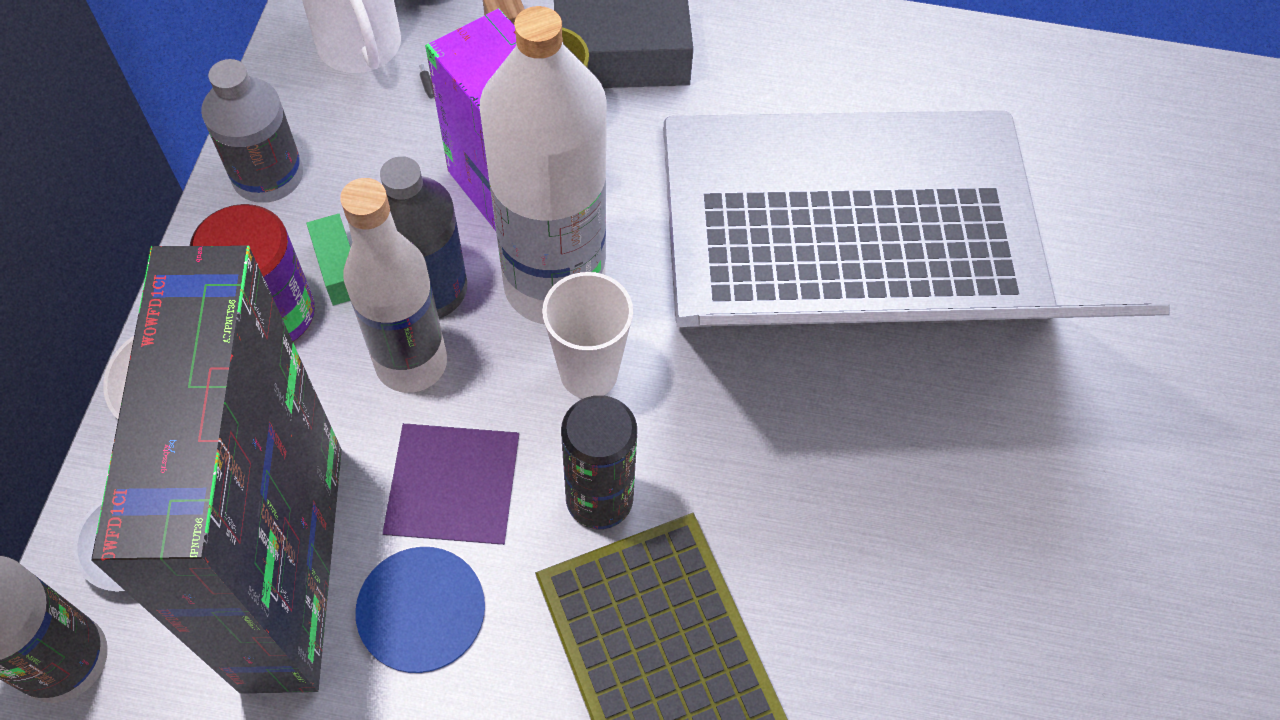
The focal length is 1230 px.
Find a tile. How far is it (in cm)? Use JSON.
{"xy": [452, 484], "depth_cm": 96.7}
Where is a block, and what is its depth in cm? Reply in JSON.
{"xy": [331, 254], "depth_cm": 102.9}
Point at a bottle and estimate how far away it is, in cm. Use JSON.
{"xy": [251, 134], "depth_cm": 101.1}
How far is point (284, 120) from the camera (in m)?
1.041
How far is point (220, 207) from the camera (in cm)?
108.7
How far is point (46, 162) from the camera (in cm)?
145.2
